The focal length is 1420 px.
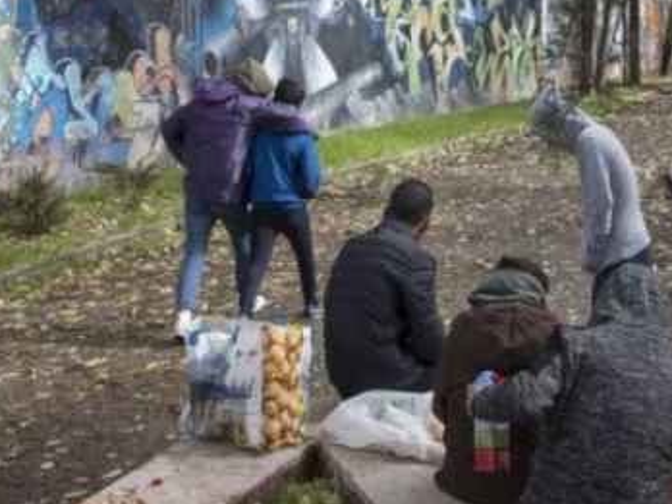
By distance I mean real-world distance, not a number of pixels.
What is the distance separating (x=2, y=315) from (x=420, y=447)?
512 cm

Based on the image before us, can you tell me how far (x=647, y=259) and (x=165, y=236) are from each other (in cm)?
697

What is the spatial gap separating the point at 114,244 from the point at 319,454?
6851 millimetres

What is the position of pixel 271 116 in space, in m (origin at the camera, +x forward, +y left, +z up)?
(8.60, 0.39, 0.81)

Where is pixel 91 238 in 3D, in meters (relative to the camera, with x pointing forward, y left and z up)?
(12.63, 2.15, 0.12)

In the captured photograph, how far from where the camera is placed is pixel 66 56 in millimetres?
15237

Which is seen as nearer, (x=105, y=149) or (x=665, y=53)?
(x=105, y=149)

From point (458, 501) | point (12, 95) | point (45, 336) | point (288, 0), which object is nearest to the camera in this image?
point (458, 501)

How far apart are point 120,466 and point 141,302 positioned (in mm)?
3825

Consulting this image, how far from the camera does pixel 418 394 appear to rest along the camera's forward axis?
19.5ft

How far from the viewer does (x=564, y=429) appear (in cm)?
400

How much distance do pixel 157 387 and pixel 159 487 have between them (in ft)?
8.10

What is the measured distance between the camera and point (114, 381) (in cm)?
801

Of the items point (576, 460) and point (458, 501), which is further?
point (458, 501)

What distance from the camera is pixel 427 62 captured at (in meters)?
26.4

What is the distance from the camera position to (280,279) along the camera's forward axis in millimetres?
10982

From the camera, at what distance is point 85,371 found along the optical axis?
828 cm

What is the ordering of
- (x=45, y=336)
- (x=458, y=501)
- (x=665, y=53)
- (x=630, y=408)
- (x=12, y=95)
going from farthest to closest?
(x=665, y=53)
(x=12, y=95)
(x=45, y=336)
(x=458, y=501)
(x=630, y=408)

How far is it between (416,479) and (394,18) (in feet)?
66.1

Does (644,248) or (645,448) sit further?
(644,248)

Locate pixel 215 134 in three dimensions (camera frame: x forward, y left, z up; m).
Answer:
(8.56, 0.72, 0.71)

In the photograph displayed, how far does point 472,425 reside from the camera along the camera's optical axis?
4.98 meters

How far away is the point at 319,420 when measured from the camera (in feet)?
22.5
